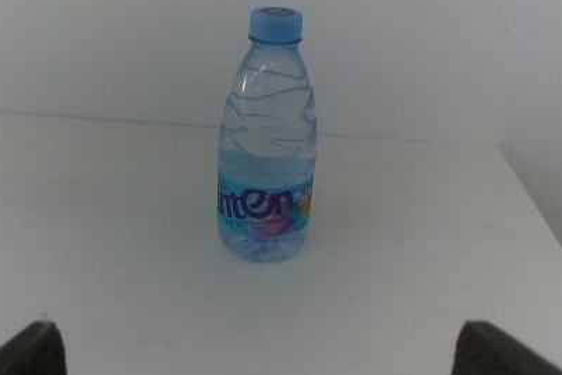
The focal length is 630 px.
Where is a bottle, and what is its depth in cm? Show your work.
Location: (268, 128)
Endpoints: (260, 261), (274, 8)
Size in pixels = sqrt((274 - 260)**2 + (261 - 8)**2) = 253 px
Physical size ~ 16.6 cm
Distance = focal length * physical size / size in pixels = 630 * 16.6 / 253 = 41.3 cm
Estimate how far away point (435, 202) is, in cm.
52.5
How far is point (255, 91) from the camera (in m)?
0.389
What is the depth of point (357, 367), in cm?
35.5
